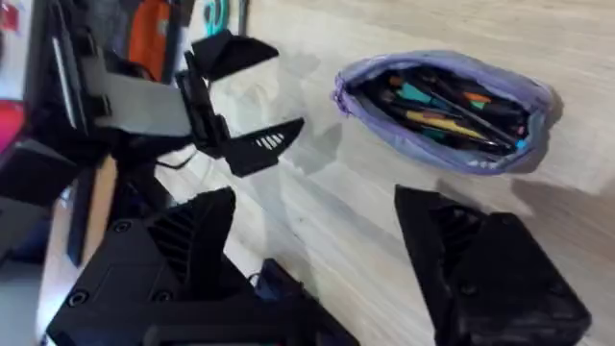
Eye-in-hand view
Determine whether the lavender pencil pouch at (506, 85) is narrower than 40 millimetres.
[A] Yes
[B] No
[B]
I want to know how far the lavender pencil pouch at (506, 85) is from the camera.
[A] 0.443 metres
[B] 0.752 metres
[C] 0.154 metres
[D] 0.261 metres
[D]
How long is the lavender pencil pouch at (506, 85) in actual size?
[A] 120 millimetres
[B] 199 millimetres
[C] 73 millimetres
[B]
